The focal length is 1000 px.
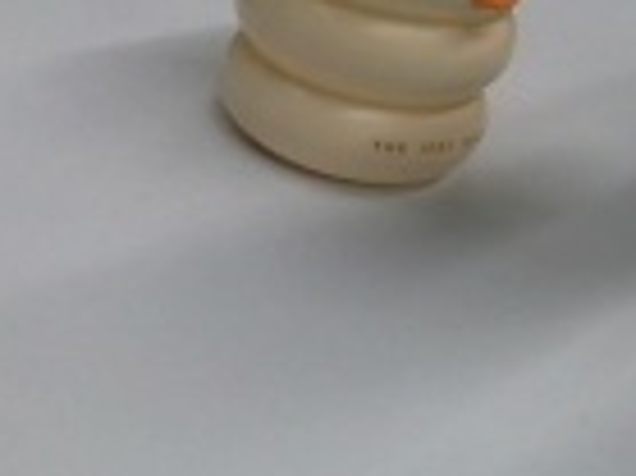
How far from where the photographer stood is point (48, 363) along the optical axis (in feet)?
0.828

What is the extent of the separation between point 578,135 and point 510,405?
0.199 m

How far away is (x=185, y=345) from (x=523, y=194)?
174mm

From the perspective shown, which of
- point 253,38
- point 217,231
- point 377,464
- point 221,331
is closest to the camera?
point 377,464

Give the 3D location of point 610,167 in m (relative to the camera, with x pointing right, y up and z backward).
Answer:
(0.118, 0.030, -0.437)

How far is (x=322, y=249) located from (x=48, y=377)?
111mm

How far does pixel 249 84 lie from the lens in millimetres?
362

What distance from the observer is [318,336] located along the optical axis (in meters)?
0.292

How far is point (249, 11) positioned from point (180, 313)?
12.4 centimetres

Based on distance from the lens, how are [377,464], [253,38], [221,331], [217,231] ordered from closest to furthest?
[377,464], [221,331], [217,231], [253,38]

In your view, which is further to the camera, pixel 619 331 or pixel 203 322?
pixel 619 331

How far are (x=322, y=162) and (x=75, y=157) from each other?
8.8cm

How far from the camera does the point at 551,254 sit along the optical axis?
0.365m

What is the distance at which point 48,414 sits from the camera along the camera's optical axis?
239 millimetres

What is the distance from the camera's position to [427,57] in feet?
1.105

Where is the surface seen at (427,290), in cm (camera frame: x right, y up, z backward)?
(3.3, -1.6, -32.6)

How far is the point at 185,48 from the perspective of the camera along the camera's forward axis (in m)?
0.436

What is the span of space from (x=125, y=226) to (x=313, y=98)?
0.083 meters

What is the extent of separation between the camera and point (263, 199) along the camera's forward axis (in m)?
0.348

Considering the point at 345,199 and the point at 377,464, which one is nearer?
the point at 377,464

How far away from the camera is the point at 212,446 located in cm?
24.6

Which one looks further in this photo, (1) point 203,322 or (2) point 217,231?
(2) point 217,231

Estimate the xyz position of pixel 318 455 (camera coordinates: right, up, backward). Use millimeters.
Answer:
(-1, -54, -254)
